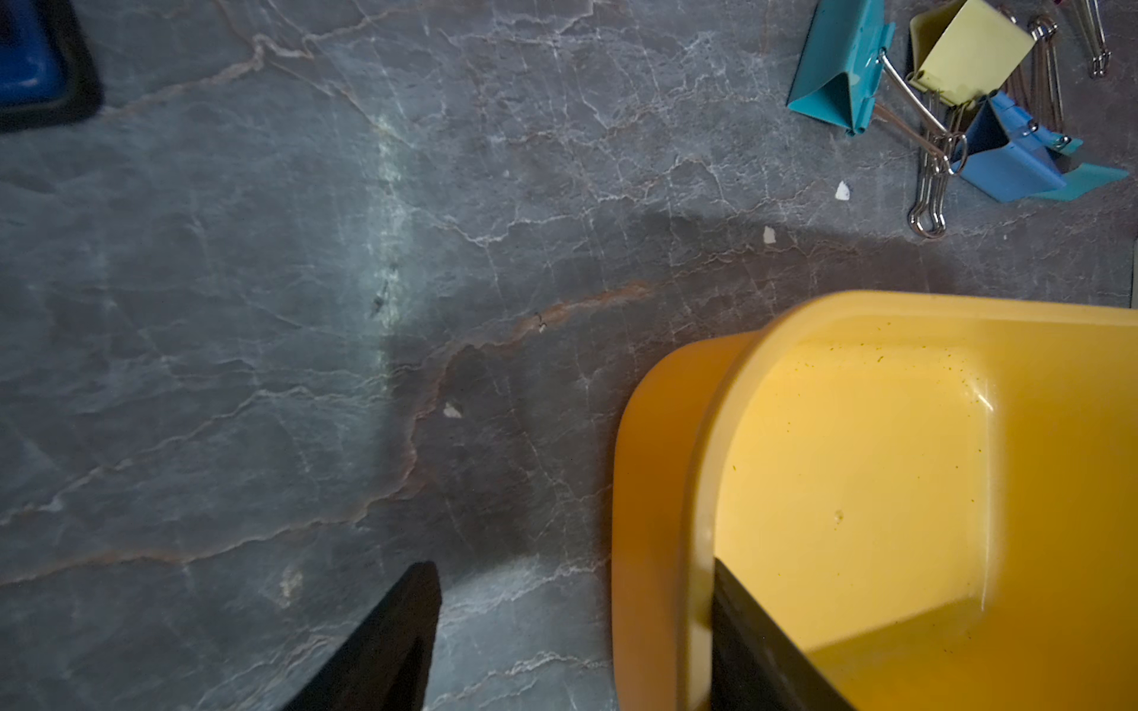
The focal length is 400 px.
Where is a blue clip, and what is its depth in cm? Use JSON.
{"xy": [851, 35], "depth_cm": 15.6}
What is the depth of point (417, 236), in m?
0.12
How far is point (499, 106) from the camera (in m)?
0.13
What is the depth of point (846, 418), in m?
0.18
